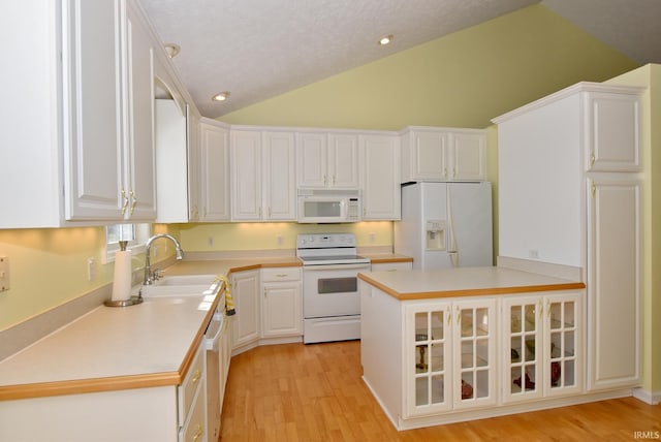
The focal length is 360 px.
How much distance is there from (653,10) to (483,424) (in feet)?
16.6

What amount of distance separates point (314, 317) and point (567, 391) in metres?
2.22

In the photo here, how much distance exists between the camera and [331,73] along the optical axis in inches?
165

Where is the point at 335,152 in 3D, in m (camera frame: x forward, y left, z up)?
(4.02, -0.05, 0.77)

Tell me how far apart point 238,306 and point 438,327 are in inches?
76.7

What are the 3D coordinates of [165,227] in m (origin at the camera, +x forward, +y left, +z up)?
(3.45, 1.58, -0.06)

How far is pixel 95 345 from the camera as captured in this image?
51.7 inches

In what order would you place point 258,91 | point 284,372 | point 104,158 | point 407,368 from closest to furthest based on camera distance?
point 104,158 < point 407,368 < point 284,372 < point 258,91

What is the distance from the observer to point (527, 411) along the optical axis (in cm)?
241

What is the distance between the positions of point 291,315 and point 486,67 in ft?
12.9

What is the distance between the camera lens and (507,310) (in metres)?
2.31

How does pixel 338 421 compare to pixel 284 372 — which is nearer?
pixel 338 421

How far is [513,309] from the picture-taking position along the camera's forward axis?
2.35 m

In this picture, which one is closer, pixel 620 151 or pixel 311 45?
pixel 620 151

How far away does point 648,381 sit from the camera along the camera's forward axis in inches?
98.6

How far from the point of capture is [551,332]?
239 centimetres

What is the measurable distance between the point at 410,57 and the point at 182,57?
298cm

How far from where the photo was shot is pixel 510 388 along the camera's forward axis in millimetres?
2336

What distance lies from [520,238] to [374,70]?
2.68 meters

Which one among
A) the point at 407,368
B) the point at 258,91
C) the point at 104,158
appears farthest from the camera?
the point at 258,91

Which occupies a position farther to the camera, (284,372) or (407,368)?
(284,372)

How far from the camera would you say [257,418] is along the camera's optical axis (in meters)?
2.39

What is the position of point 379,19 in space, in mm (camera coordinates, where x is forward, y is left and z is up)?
(3215, -438, 1803)
